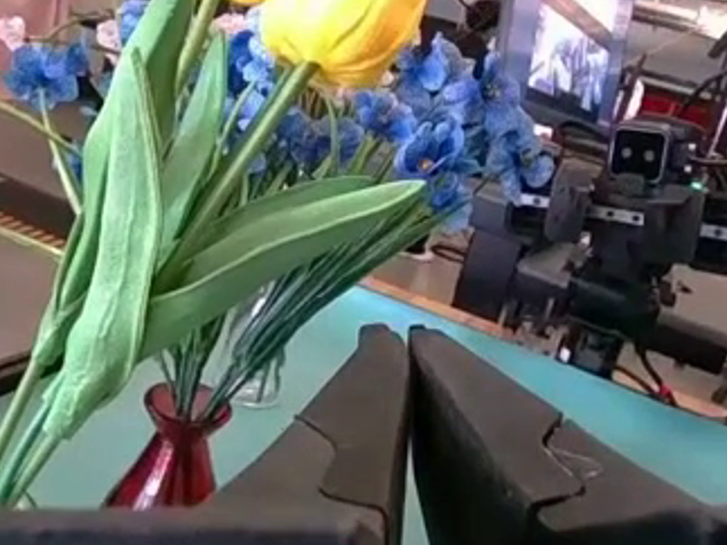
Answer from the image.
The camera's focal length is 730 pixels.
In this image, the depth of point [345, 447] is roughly 2.7 in.
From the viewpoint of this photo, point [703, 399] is 31.4 in away.
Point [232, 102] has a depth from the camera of 8.2 in.
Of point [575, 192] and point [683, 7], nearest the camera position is point [575, 192].
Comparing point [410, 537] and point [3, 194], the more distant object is point [3, 194].
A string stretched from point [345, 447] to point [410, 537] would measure 16.8 in.
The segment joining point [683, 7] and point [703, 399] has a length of 182.4 in.
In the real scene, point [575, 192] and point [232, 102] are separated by 17.0 in, point to point.
